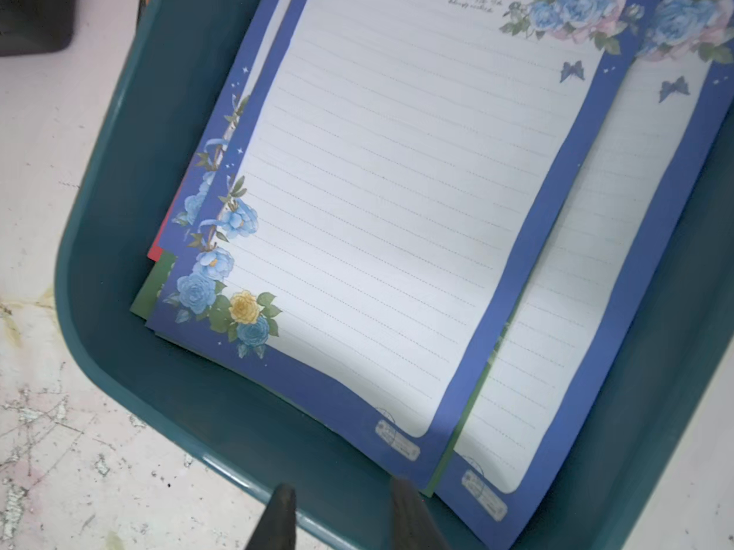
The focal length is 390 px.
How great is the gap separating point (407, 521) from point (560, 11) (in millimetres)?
224

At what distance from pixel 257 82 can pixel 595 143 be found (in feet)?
0.581

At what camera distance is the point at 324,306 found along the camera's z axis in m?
0.218

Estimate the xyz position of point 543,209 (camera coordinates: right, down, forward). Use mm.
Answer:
(82, -29, 192)

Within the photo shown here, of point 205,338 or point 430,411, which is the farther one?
point 205,338

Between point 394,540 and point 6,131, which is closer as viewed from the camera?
point 394,540

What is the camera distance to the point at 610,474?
0.485ft

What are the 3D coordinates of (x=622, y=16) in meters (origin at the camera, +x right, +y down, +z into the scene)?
(0.119, -0.113, 0.196)

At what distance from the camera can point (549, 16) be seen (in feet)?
0.666

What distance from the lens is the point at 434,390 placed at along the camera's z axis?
0.640 ft

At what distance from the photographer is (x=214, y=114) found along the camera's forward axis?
22.1cm

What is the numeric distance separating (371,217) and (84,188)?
0.140 m

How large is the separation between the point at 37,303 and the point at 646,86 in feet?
1.213

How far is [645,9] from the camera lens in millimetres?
194

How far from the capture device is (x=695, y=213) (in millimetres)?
168

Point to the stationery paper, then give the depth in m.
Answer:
[389, 211], 0.213 m

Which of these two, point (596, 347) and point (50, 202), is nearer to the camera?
point (596, 347)

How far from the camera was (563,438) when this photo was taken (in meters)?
0.169
